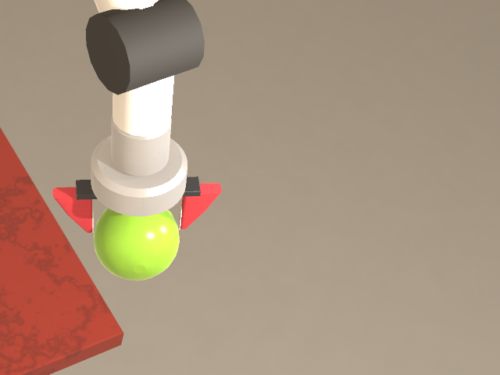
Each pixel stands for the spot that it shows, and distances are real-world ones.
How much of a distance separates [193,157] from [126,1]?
1720 millimetres

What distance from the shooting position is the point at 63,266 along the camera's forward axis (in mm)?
1197

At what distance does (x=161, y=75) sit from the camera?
0.697 m

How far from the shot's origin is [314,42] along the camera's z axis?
9.115 feet

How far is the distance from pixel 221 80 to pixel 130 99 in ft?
6.217

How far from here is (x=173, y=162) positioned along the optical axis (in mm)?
789

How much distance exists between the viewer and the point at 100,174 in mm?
773

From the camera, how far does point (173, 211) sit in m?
2.283

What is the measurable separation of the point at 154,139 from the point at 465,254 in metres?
1.756

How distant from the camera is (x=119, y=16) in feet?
2.214

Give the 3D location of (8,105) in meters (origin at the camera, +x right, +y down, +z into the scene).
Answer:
(-0.575, -0.194, 2.382)

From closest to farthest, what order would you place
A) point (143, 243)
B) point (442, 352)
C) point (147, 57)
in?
point (147, 57) < point (143, 243) < point (442, 352)

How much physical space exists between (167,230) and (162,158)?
3.28 inches

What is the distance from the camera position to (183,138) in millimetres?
2436

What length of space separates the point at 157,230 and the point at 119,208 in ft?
0.179

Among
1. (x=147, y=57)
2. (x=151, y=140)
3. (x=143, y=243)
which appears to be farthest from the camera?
(x=143, y=243)

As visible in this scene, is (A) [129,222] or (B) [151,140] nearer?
(B) [151,140]

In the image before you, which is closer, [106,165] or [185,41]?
[185,41]

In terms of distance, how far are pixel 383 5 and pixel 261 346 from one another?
1.279 metres

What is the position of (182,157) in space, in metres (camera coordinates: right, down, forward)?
(-0.054, -0.024, 0.794)

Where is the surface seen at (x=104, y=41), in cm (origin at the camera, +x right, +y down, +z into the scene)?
(-10.0, -10.0, 68.6)

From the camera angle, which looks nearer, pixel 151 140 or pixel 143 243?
pixel 151 140

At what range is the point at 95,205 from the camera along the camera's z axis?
2245 millimetres
